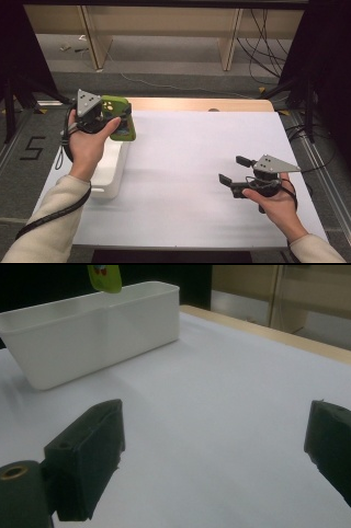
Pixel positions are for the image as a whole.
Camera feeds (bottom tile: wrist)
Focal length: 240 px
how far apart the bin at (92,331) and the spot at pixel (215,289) Straight line: 74.4 in.
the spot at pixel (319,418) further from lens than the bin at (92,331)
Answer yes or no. no
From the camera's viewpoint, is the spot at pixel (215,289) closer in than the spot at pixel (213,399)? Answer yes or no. no
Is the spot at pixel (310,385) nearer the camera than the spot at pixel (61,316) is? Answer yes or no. yes
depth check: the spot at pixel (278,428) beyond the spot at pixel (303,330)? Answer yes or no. no
